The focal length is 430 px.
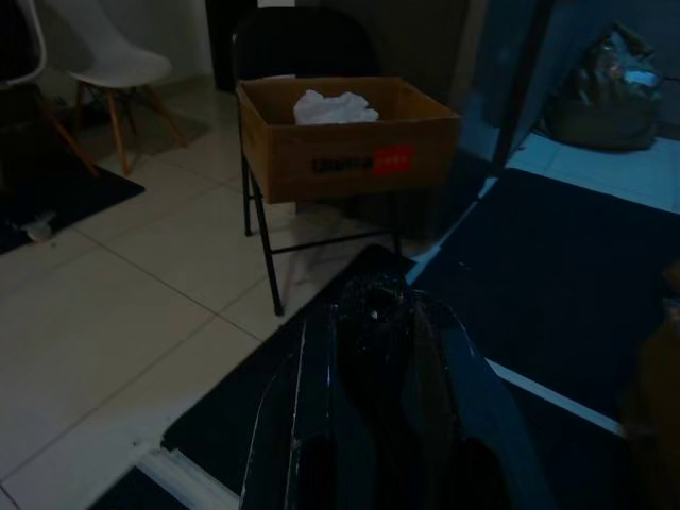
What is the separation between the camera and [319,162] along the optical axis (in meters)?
0.90

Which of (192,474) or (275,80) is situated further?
(275,80)

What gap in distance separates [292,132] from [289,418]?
2.700 feet

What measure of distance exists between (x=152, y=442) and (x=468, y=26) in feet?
3.98

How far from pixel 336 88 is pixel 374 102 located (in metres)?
0.12

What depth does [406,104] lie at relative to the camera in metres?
1.15

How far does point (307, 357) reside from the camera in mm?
75

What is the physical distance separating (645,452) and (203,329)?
1.03 m

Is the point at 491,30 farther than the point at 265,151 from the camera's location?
Yes

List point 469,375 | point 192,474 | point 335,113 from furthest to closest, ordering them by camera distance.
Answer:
point 335,113, point 192,474, point 469,375

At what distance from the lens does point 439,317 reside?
83mm

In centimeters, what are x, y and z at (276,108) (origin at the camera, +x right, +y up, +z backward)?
(-15.8, 35.5, -109.8)

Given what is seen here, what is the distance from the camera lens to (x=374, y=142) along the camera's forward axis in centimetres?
91.2

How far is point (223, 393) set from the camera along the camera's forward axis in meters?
0.98

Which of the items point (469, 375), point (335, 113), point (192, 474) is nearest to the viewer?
point (469, 375)

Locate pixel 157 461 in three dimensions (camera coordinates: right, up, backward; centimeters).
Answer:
(-36.4, -42.8, -86.9)

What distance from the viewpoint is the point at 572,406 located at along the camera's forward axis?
993mm

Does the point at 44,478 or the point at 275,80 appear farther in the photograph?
the point at 275,80

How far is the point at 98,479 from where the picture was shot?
860mm

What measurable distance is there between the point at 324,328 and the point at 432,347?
0.02 meters

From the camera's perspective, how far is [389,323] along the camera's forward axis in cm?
9.0

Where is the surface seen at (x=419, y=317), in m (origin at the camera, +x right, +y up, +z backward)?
(0.016, -0.013, -0.085)
